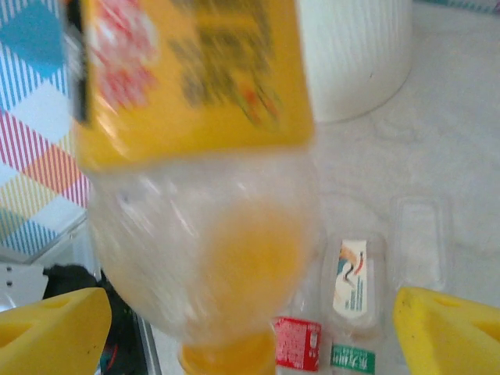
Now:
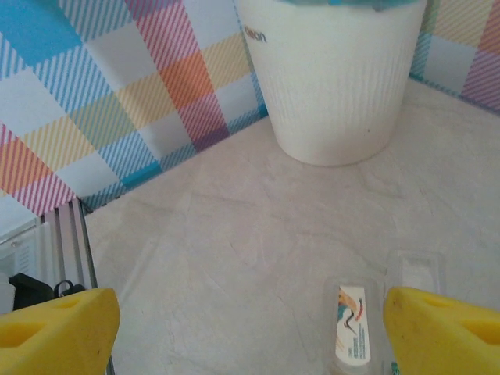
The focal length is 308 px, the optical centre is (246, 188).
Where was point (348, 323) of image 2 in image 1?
[347, 276]
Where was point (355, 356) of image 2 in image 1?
[352, 308]
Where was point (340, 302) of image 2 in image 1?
[340, 257]
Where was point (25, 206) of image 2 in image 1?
[75, 202]
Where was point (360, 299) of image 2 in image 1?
[361, 252]
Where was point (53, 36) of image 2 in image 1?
[58, 46]
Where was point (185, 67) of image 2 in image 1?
hidden
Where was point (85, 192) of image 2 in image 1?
hidden
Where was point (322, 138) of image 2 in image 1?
[322, 93]
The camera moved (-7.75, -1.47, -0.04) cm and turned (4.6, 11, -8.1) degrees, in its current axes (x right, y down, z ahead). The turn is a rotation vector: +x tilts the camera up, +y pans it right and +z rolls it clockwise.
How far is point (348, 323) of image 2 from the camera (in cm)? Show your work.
In image 1: (347, 276)
Lens distortion: small
Corrected for the turn = (347, 276) rotated by (-4.6, -11, 8.1) degrees = (272, 309)
Shift in x = 272 − 348 = -76 px
Pixels from centre = 272 − 246 = 26 px
Depth = (focal length × move right − pixels from centre × move ahead) ÷ shift = (308 × (-7.75) − 26 × (-0.04)) ÷ (-76) = (-2387 − (-1.04)) ÷ (-76) = -2385.96 ÷ (-76) = 31.4 cm
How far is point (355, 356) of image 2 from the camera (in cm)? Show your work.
In image 1: (352, 308)
Lens distortion: small
Corrected for the turn = (352, 308) rotated by (-4.6, -11, 8.1) degrees = (273, 341)
Shift in x = 273 − 355 = -82 px
Pixels from centre = 273 − 246 = 27 px
Depth = (focal length × move right − pixels from centre × move ahead) ÷ shift = (308 × (-7.75) − 27 × (-0.04)) ÷ (-82) = (-2387 − (-1.08)) ÷ (-82) = -2385.92 ÷ (-82) = 29.1 cm
